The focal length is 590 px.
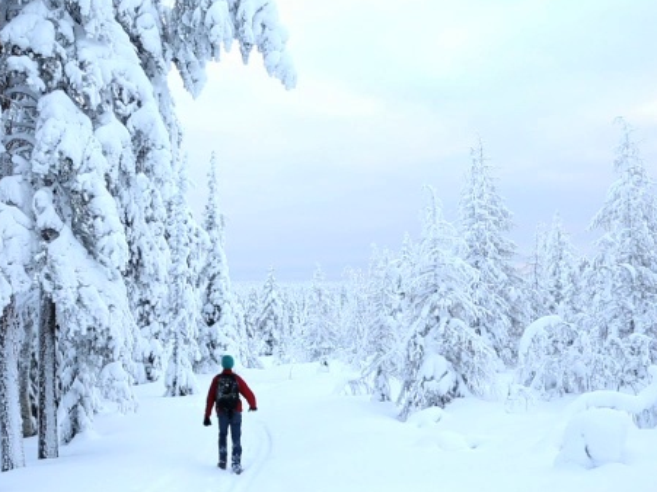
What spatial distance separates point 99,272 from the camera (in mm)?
11284

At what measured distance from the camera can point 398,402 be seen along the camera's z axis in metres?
20.7

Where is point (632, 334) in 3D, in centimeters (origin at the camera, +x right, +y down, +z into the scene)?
(1151, 334, 2277)

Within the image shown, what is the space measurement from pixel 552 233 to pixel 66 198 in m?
42.1

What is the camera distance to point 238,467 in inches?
403

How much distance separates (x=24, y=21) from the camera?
34.6 feet

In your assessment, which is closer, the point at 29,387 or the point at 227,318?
the point at 29,387

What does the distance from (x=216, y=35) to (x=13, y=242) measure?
5737mm

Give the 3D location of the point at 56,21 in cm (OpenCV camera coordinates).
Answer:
(-519, -429, 1104)

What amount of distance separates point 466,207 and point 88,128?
995 inches

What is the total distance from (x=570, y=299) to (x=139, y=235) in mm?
30128

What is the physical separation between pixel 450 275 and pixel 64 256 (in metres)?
13.2

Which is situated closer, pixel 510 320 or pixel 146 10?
pixel 146 10

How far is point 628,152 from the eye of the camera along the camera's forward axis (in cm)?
2443

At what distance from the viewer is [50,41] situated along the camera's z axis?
34.4 ft

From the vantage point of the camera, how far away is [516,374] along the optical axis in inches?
819

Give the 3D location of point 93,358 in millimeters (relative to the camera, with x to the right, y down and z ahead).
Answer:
(-5149, 2479, 12707)

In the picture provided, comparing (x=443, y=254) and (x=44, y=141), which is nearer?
(x=44, y=141)

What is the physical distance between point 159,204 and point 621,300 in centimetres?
1883

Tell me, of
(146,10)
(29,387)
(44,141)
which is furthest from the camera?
(29,387)

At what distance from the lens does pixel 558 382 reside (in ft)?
67.5

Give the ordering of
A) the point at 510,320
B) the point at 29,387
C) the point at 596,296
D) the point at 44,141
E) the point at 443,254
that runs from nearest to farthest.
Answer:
the point at 44,141
the point at 29,387
the point at 443,254
the point at 596,296
the point at 510,320

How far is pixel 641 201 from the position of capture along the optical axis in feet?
79.0
